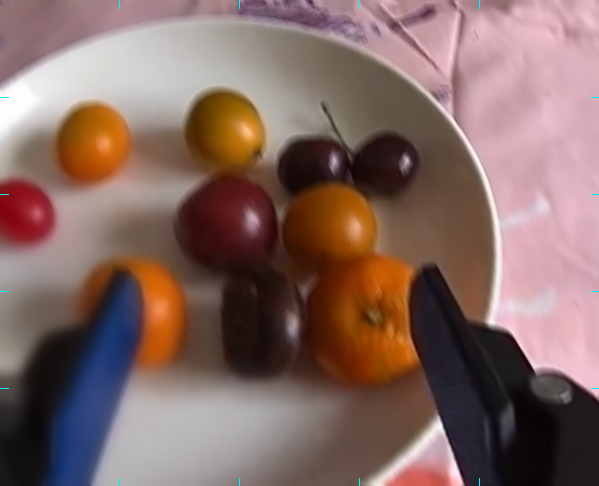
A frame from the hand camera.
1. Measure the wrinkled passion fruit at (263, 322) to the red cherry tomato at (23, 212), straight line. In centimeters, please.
Approximately 11.8 centimetres.
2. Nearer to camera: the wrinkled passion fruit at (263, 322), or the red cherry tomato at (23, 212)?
Looks like the wrinkled passion fruit.
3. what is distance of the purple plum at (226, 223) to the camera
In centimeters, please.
Looks like 20.6 centimetres.
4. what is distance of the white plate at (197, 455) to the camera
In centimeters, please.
Roughly 18.9 centimetres.
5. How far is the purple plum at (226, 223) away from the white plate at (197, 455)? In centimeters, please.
My estimate is 8.6 centimetres.
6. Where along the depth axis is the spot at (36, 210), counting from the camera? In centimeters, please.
The spot at (36, 210) sits about 22.2 centimetres away.
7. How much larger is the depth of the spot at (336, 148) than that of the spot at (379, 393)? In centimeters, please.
That's about 3.9 centimetres.
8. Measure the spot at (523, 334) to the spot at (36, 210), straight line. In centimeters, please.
20.9 centimetres
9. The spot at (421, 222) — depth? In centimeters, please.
Roughly 23.1 centimetres.
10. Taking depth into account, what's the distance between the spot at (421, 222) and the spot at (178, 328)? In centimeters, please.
Close to 10.7 centimetres.
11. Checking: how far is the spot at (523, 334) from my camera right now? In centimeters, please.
21.6 centimetres or so.
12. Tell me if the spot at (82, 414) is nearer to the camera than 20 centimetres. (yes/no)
yes
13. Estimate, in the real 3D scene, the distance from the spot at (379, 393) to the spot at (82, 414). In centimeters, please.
Around 13.0 centimetres.
